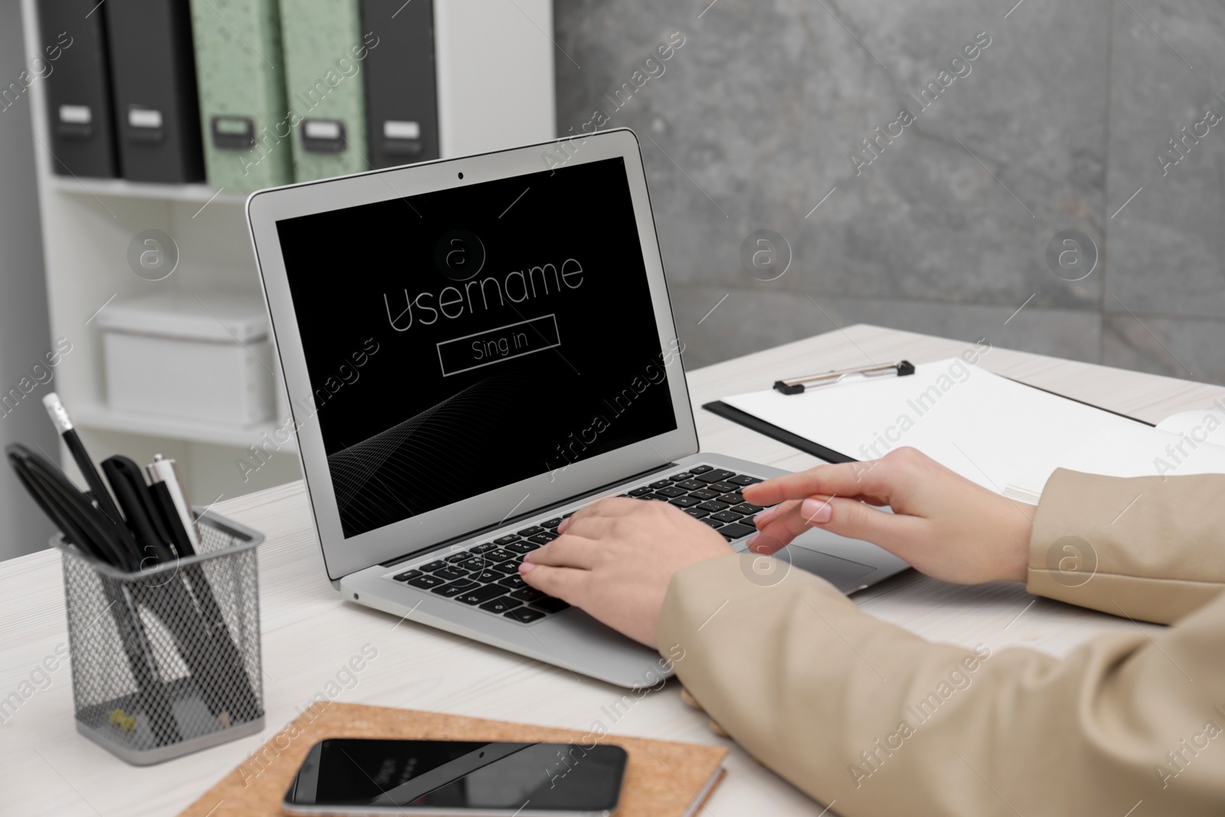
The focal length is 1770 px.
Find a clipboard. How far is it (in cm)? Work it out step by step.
Position in the image: (930, 420)
Endpoints: (706, 406), (1151, 431)
Size in the image = √((1151 - 706)² + (431 - 406)²) = 446 px
Actual size ≈ 29.7 cm
Distance from the camera = focal length × actual size / size in the image = 1770 × 29.7 / 446 = 117.9 cm
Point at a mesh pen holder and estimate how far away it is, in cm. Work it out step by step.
Position in the image: (167, 645)
Endpoints: (125, 759), (216, 516)
Size in the image = √((216 - 125)² + (759 - 516)²) = 259 px
Actual size ≈ 12.1 cm
Distance from the camera = focal length × actual size / size in the image = 1770 × 12.1 / 259 = 82.7 cm
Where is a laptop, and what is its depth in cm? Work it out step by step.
Position in the image: (493, 390)
Endpoints: (341, 179), (659, 679)
Size in the image = √((659 - 341)² + (679 - 179)²) = 593 px
Actual size ≈ 33.7 cm
Distance from the camera = focal length × actual size / size in the image = 1770 × 33.7 / 593 = 100.6 cm
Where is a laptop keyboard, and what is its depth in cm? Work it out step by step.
Position in the image: (507, 550)
Endpoints: (393, 580), (761, 480)
Size in the image = √((761 - 393)² + (580 - 480)²) = 381 px
Actual size ≈ 21.1 cm
Distance from the camera = focal length × actual size / size in the image = 1770 × 21.1 / 381 = 98.0 cm
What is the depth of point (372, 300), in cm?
97.9
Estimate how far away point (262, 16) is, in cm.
185.0
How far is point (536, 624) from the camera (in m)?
0.91
